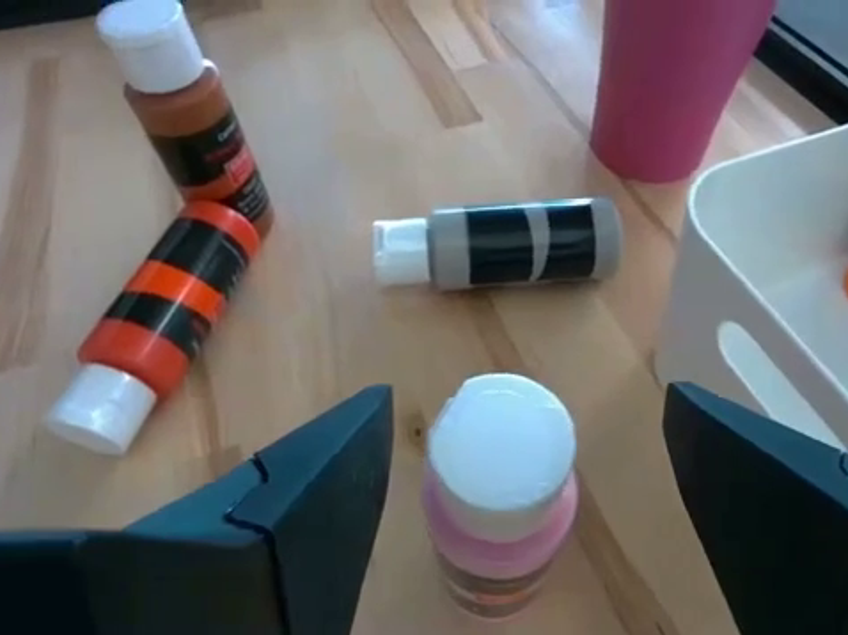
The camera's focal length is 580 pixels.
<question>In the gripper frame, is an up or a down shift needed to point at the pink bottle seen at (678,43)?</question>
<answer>In the end effector's frame, the vertical direction toward the pink bottle seen at (678,43) is up.</answer>
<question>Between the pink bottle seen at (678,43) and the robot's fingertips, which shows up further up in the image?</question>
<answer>The pink bottle seen at (678,43) is further up in the image.</answer>
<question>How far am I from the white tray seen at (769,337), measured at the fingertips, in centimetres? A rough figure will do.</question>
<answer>The white tray seen at (769,337) is 7 cm away.</answer>
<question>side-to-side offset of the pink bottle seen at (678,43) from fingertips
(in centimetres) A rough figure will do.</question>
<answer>7 cm right, roughly.</answer>
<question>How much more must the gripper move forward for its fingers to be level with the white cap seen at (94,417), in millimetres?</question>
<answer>64 mm along the approach axis.</answer>
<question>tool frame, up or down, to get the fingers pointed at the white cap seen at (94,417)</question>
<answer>In the end effector's frame, the vertical direction toward the white cap seen at (94,417) is down.</answer>
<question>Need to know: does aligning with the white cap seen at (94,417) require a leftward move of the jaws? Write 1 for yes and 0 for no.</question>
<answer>1</answer>
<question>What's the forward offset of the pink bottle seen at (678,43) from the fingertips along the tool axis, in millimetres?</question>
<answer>About 160 mm along the axis.</answer>
